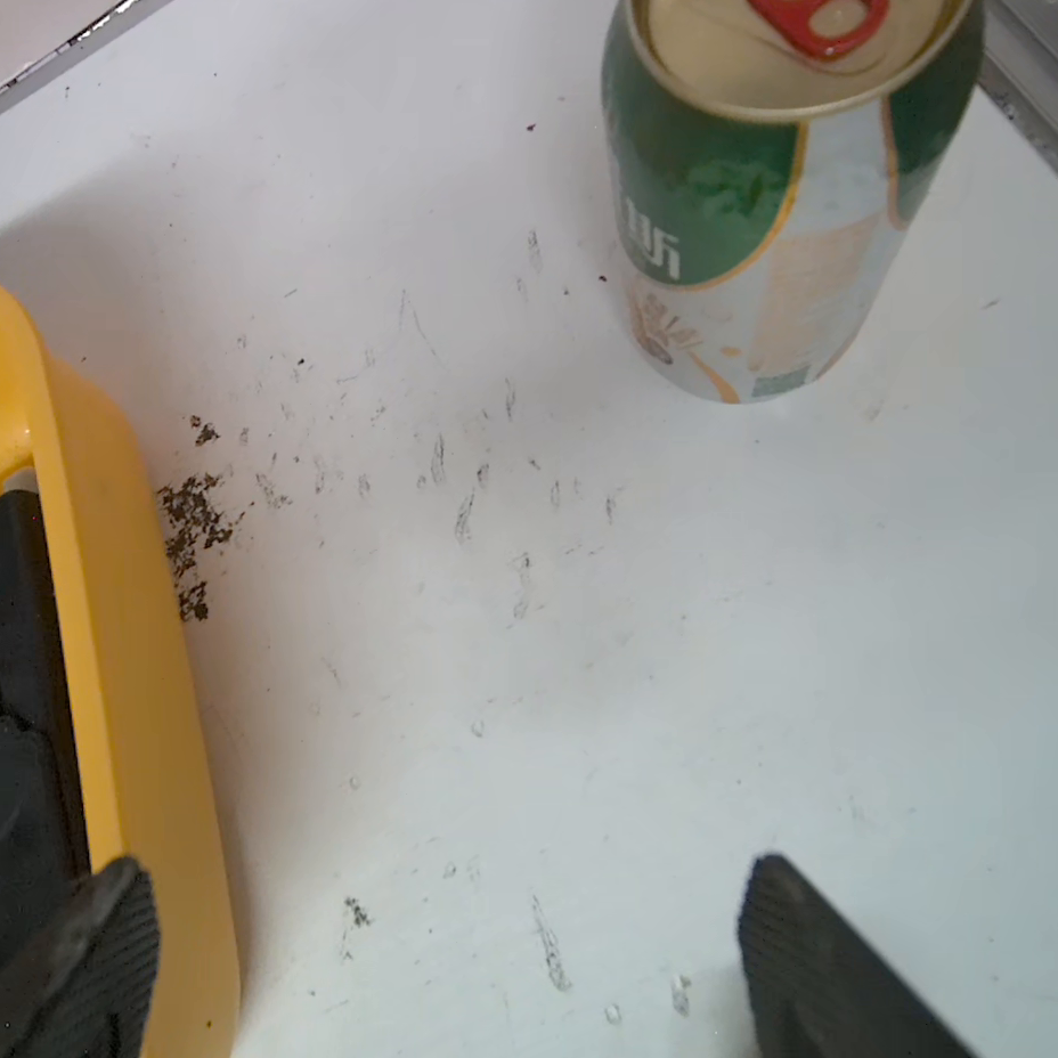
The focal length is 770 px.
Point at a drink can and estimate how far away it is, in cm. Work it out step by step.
Pixel: (779, 140)
Edges: (606, 36), (934, 176)
Apparent size = √((934 - 606)² + (176 - 36)²) = 357 px
Real size ≈ 6.1 cm
Distance = focal length · real size / apparent size = 770 · 6.1 / 357 = 13.2 cm
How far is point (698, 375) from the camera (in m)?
0.206
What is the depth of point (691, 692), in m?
0.209
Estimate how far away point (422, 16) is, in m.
0.296
